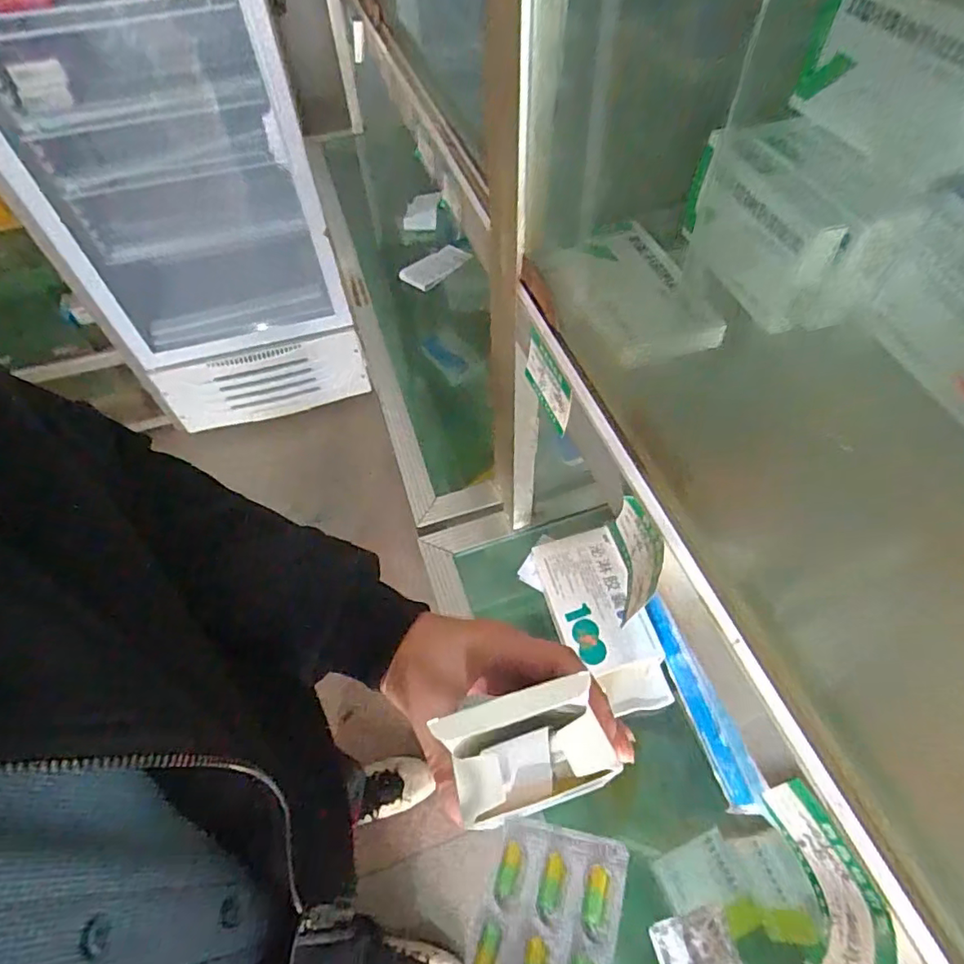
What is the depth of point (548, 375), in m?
0.337
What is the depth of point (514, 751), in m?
0.240
